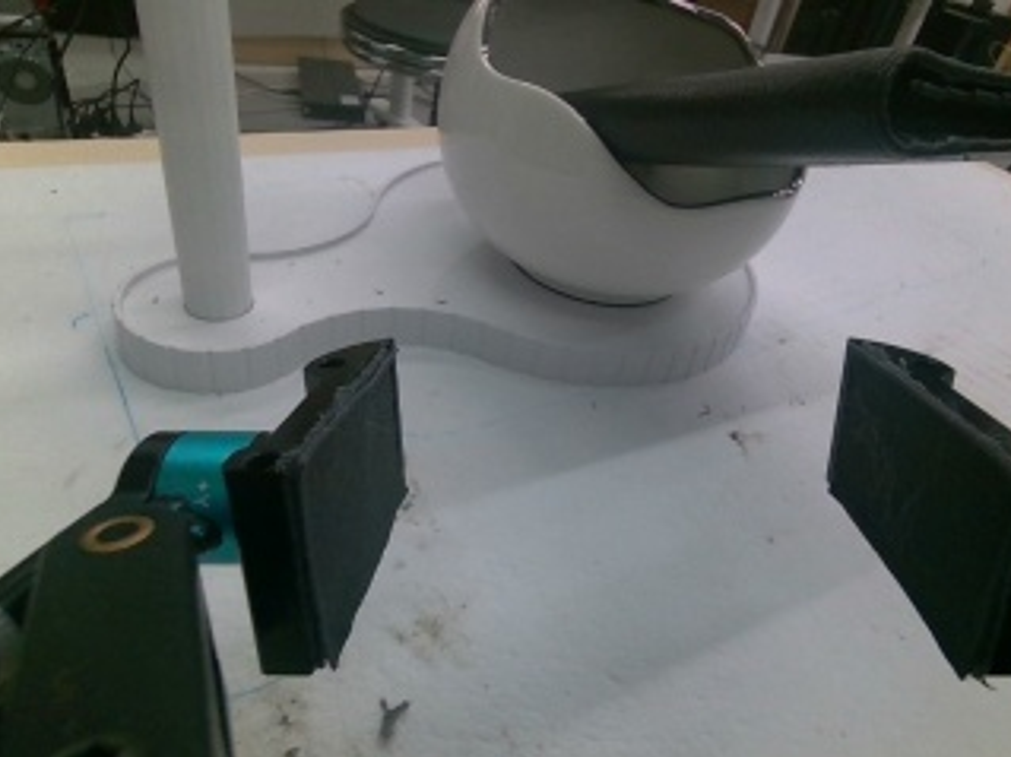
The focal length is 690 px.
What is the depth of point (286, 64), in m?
2.064
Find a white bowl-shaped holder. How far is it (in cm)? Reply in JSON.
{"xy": [584, 204], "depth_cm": 21.3}
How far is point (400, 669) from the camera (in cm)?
15.2
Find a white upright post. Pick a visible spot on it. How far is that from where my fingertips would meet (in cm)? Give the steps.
Where the fingertips would meet: pixel (616, 425), depth ~ 11.4 cm
White upright post: pixel (194, 156), depth ~ 18.2 cm
Forward = object depth - fingertip depth = 18.2 - 11.4 = 6.8 cm
Right of the fingertips ~ -10.6 cm
Down from the fingertips ~ -6.7 cm
Distance = sqrt(forward**2 + right**2 + down**2) = sqrt(6.8**2 + (-10.6)**2 + (-6.7)**2) = 14.3 cm
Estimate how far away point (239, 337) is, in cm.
20.7
